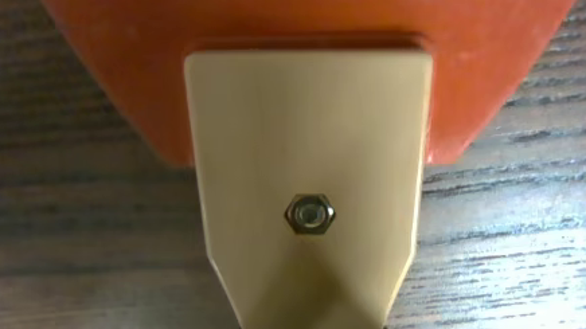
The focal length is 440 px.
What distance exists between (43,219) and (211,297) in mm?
38

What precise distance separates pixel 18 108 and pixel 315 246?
61 mm

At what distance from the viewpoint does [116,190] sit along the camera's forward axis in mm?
87

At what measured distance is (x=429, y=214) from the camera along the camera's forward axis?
0.278 feet

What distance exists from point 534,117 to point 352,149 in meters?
0.040

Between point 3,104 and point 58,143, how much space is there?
0.012 m

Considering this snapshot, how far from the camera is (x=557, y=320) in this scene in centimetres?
9.1

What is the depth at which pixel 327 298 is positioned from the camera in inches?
2.70

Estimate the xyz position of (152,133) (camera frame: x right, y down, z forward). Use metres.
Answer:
(-0.022, -0.005, 0.069)

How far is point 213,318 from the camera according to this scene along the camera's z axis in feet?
0.314

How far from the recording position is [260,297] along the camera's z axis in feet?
0.227

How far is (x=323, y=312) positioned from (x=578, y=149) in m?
0.056

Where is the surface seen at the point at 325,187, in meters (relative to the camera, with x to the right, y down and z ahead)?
(0.005, 0.003, 0.062)

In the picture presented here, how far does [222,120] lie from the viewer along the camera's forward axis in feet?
0.198

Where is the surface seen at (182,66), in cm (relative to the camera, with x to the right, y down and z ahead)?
(-1.5, -1.4, 6.2)

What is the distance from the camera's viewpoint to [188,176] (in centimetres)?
8.5

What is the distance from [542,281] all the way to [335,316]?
49 mm

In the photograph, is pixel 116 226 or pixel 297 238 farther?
pixel 116 226

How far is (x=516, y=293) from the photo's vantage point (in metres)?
0.089

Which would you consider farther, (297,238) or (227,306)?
(227,306)

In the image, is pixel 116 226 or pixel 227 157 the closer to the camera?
pixel 227 157
